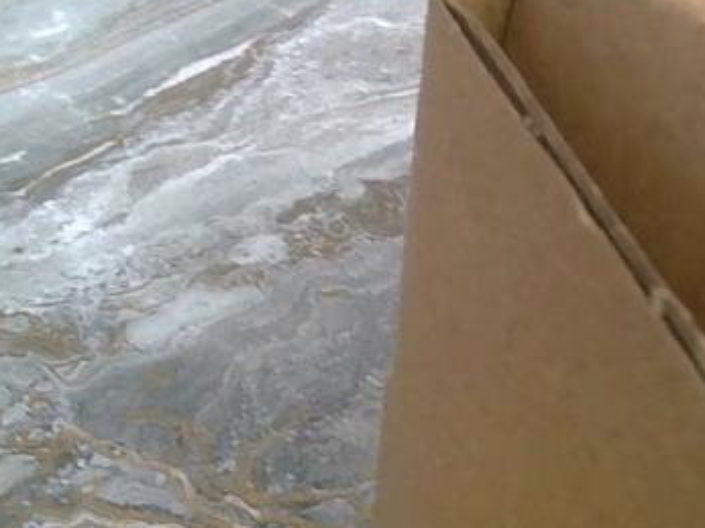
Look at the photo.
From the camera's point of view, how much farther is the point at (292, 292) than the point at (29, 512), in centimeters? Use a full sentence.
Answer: Seen from the camera, the point at (292, 292) lies further off than the point at (29, 512) by about 4.6 cm.
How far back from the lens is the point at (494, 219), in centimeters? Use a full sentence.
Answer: The point at (494, 219) sits 7.5 cm from the camera.
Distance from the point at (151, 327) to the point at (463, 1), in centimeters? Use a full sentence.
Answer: In the real scene, the point at (463, 1) and the point at (151, 327) are separated by 17.4 cm, point to point.
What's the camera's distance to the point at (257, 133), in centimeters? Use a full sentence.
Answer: The z-distance from the camera to the point at (257, 133) is 29.0 cm.
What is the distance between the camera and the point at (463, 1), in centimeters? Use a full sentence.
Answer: The distance between the lens and the point at (463, 1) is 8.0 cm.
